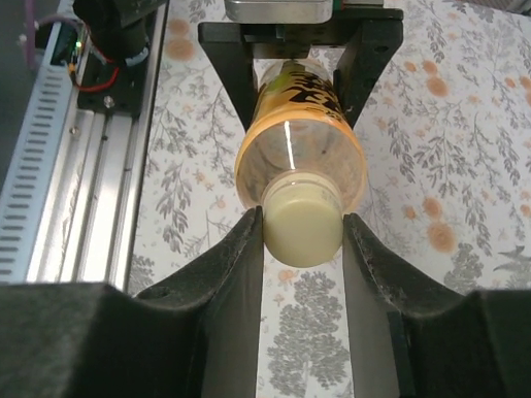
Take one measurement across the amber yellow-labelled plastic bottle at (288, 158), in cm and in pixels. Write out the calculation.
True size ≈ 5.7 cm
Edge pixels: (243, 145), (365, 182)
Size in pixels = √((365 - 243)² + (182 - 145)²) = 127 px
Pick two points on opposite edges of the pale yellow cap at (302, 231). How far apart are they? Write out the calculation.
True size ≈ 3.4 cm
Edge pixels: (301, 172), (304, 266)
Size in pixels = √((304 - 301)² + (266 - 172)²) = 94 px
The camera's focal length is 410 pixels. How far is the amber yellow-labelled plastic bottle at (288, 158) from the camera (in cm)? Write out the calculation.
Depth = focal length × true size / size in pixels = 410 × 5.7 / 127 = 18.4 cm
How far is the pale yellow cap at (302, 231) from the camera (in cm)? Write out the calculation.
Depth = focal length × true size / size in pixels = 410 × 3.4 / 94 = 14.8 cm
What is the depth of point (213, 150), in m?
0.503
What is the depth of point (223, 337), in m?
0.062
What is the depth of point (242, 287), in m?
0.079
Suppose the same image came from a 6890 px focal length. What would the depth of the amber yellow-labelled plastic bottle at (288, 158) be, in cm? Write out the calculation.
Depth = focal length × true size / size in pixels = 6890 × 5.7 / 127 = 309.2 cm
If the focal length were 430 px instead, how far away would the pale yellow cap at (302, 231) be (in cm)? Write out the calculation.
Depth = focal length × true size / size in pixels = 430 × 3.4 / 94 = 15.6 cm
